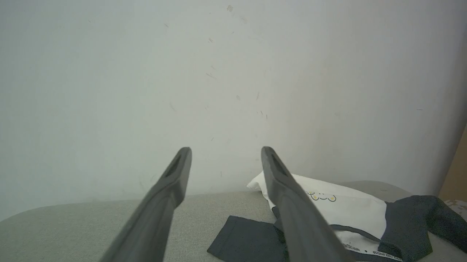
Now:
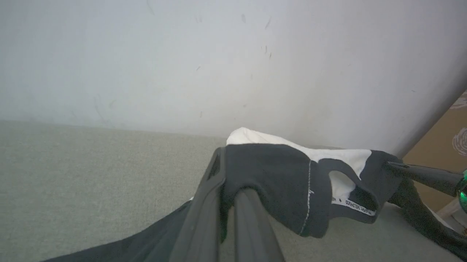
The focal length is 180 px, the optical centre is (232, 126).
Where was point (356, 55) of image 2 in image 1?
[344, 92]
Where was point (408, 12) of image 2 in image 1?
[375, 47]
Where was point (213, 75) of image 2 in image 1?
[224, 139]
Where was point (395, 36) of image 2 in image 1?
[373, 68]
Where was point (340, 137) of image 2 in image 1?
[365, 168]
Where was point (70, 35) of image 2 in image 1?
[119, 134]
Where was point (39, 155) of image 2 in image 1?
[101, 226]
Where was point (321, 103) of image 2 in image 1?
[329, 140]
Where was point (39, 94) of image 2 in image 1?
[98, 180]
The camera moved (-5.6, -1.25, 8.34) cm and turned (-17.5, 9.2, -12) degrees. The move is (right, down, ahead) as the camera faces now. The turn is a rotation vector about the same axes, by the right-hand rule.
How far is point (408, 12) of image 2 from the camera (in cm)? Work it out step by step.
Match in image 1: (375, 47)
Lens distortion: too large to triangulate
Estimated depth ≈ 48.6 cm
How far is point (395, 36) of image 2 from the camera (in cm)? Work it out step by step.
Match in image 1: (373, 68)
Lens distortion: too large to triangulate
Estimated depth ≈ 52.5 cm
